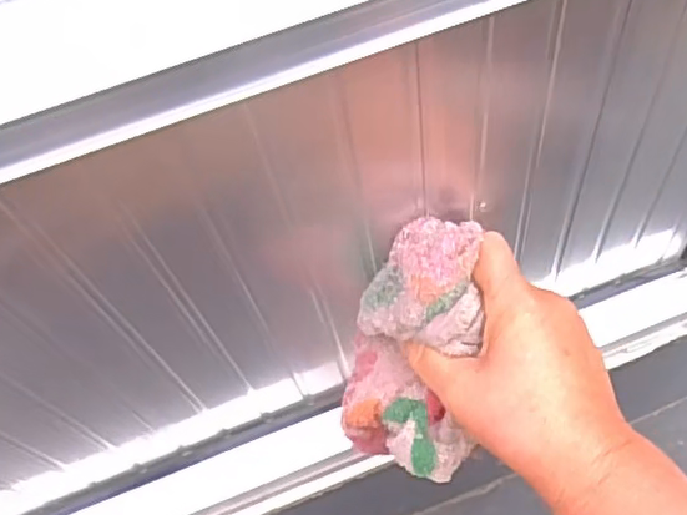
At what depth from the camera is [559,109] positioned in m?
0.592

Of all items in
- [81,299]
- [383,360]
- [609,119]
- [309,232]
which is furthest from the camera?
[309,232]

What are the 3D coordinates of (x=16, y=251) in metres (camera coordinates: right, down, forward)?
(-0.324, -0.006, 0.787)

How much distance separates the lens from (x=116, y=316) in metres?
0.884

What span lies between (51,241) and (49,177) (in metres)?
0.067

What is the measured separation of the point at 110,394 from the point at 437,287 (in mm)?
649

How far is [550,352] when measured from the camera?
32.7 centimetres

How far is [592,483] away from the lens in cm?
30.5

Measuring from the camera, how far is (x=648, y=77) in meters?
0.551

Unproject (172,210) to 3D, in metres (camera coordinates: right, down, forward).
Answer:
(-0.194, -0.054, 0.890)

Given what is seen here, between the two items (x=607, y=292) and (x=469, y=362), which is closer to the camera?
(x=469, y=362)

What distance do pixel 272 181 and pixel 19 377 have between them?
345 mm

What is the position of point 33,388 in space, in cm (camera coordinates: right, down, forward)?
(-32.6, 13.8, 83.0)

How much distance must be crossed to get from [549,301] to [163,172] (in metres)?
0.610

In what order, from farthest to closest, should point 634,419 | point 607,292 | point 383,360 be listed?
point 634,419, point 607,292, point 383,360

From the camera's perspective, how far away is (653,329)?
1.776 ft

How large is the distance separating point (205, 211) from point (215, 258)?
0.195 feet

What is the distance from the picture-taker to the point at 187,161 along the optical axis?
34.40 inches

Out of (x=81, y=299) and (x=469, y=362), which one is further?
(x=81, y=299)

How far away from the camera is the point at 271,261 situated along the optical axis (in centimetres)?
95.1

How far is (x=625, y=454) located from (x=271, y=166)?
0.661m

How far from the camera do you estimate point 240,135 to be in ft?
2.916

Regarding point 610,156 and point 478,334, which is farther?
point 610,156
